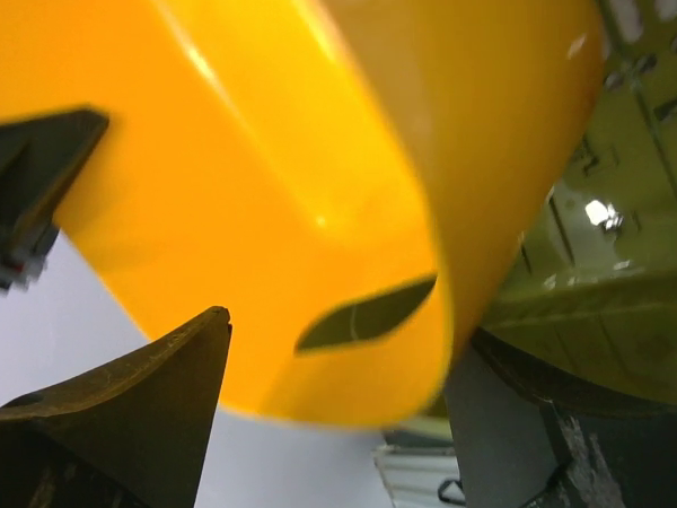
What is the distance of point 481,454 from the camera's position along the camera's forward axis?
9.9 centimetres

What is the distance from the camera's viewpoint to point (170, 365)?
0.103 meters

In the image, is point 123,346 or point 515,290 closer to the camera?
point 515,290

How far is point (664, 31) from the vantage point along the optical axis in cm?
20.4

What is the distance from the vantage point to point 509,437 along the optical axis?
0.081 m

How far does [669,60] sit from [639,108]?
0.023 metres

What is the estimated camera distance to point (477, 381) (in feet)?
0.332

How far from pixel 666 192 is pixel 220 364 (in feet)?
0.737

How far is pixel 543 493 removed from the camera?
6.8cm

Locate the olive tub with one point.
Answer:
(616,315)

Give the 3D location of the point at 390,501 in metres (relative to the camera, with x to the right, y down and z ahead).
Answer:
(0.073, 0.344, 0.603)

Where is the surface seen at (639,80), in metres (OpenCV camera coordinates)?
(0.149, -0.086, 0.216)

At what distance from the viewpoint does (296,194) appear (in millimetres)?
259

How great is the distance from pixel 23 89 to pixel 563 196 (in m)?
0.295

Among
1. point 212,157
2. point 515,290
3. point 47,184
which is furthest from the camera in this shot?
point 515,290

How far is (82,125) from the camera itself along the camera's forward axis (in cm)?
22.3

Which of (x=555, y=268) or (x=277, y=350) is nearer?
(x=277, y=350)

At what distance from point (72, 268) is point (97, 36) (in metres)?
0.401
